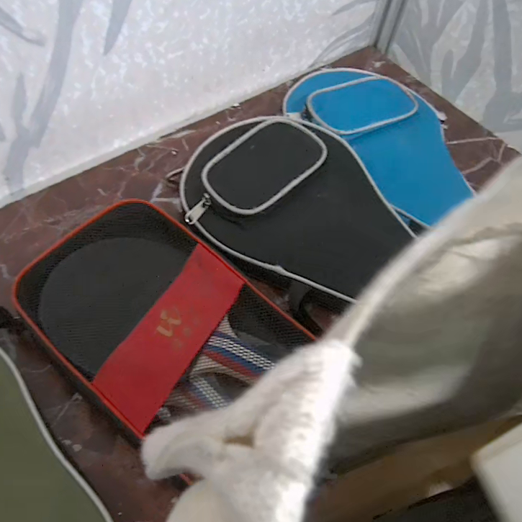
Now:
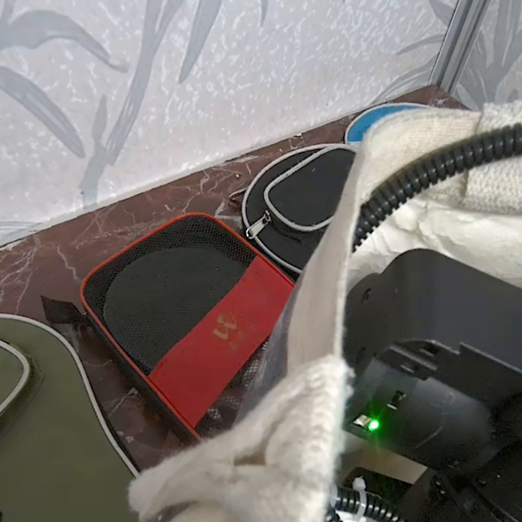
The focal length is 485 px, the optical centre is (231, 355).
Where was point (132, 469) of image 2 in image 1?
[79, 480]
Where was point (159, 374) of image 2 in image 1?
[103, 378]
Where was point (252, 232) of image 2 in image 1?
[192, 217]
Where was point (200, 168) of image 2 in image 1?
[134, 146]
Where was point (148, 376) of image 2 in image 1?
[91, 381]
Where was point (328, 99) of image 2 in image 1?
[264, 64]
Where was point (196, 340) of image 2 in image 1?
[139, 339]
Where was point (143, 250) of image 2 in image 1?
[77, 244]
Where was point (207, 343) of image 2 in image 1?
[151, 341]
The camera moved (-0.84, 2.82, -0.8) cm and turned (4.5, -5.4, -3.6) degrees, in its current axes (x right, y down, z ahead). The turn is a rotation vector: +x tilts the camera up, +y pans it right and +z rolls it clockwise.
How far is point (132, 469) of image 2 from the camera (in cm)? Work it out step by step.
Same point in image 1: (79, 480)
Lens distortion: small, but non-square pixels can throw off triangulation
Estimated depth ≈ 36.4 cm
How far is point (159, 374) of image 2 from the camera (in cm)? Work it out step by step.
Same point in image 1: (103, 378)
Lens distortion: small
Corrected for the turn = (103, 378) rotated by (-4.5, 5.4, 3.6) degrees = (148, 409)
Parallax in y = 409 - 374 = 35 px
Pixels from centre = 409 - 355 = 54 px
Depth = (focal length · move down - pixels from centre · move ahead) / parallax = (485 · 2.82 - 54 · (-0.8)) / 35 = (1367.7 - (-43.2)) / 35 = 1410.9 / 35 = 40.3 cm
